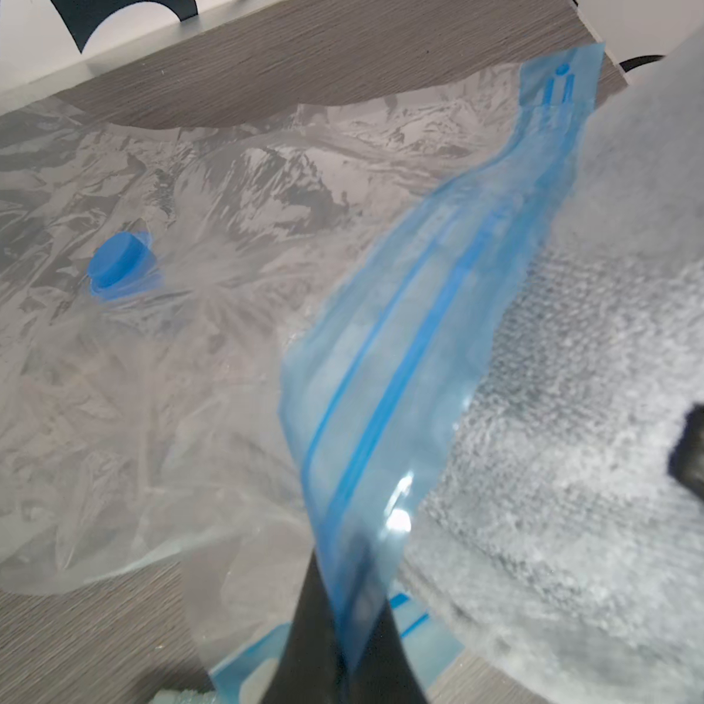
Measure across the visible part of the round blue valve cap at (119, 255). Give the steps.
Real span: about 4.8 cm
Opposite edges: (89, 277), (141, 241)
Apparent span = sqrt((141 - 89)^2 + (277 - 241)^2) = 63 px
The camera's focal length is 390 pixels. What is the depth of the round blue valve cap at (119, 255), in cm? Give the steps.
Distance = focal length * real span / apparent span = 390 * 4.8 / 63 = 29.7 cm
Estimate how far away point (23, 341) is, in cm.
29.7
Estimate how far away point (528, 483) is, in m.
0.087
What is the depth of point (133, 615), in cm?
27.6
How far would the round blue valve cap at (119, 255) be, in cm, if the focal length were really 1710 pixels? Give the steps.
Distance = focal length * real span / apparent span = 1710 * 4.8 / 63 = 130.3 cm
